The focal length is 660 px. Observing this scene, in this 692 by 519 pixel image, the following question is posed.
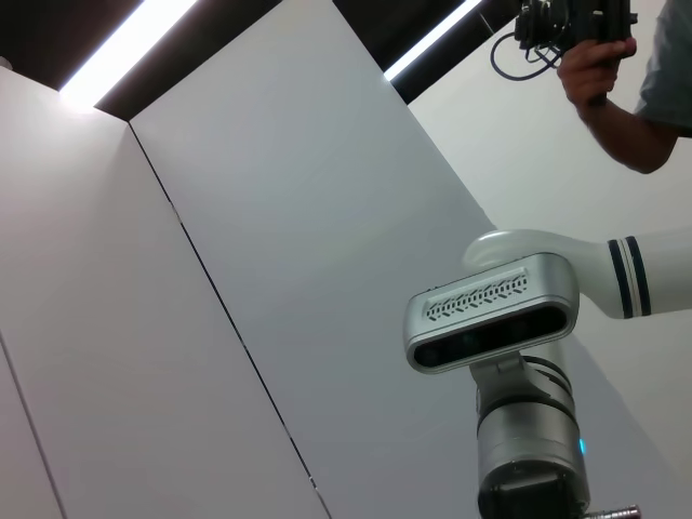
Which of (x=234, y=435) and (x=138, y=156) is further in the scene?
(x=138, y=156)

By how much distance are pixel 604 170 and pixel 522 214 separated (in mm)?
311

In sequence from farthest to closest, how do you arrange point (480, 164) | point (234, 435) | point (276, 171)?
point (480, 164) > point (276, 171) > point (234, 435)

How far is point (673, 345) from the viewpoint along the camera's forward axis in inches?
79.92

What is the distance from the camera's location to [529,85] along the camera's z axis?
8.283 ft

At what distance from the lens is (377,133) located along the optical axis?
99.3 centimetres

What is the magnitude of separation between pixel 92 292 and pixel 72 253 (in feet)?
0.185

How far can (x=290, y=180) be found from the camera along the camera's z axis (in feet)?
3.376

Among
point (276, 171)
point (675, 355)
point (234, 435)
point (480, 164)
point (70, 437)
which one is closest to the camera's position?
point (70, 437)

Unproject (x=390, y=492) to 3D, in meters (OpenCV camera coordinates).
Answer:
(0.069, 0.307, 0.883)

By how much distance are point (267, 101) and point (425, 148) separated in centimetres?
27.6

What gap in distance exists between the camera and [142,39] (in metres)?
2.906

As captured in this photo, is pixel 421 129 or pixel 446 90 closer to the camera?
pixel 421 129

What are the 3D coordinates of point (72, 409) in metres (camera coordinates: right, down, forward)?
(-0.262, 0.145, 0.655)

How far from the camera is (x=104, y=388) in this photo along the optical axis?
0.709 meters

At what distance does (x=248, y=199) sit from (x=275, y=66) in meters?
0.221

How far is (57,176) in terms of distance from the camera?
2.846 ft

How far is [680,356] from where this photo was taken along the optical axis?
6.621ft

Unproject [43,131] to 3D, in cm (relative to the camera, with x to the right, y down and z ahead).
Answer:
(-39.8, -17.7, 89.9)

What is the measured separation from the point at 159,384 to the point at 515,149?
1.992m

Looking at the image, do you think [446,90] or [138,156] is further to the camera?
[446,90]

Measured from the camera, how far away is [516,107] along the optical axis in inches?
99.42

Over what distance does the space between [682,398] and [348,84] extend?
61.62 inches
